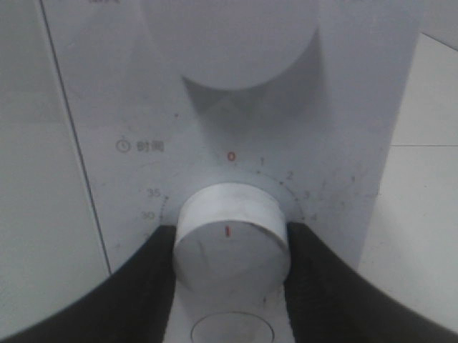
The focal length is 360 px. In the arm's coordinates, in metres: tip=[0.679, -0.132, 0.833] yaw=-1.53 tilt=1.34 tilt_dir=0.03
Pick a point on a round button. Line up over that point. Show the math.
Round button: pixel (232, 332)
Going straight down, the gripper lands at: (229, 251)
Offset right in the image ≈ 0.003 m
Offset up in the image ≈ 0.003 m
Image right, in the arm's axes = (cos(yaw), sin(yaw)) = (cos(-1.53), sin(-1.53)) = (0.041, -0.999)
Image up, in the arm's axes = (-sin(yaw), cos(yaw)) = (0.999, 0.041)
Move = offset right × image right + offset up × image up = 0.003 × (0.041, -0.999) + 0.003 × (0.999, 0.041) = (0.003, -0.003) m
New position = tip + move = (0.679, -0.132) + (0.003, -0.003) = (0.682, -0.135) m
Distance to move = √(0.003² + (-0.003)²) = 0.004 m
Lined up before moving (within 0.02 m)? 0.004 < 0.02, so yes
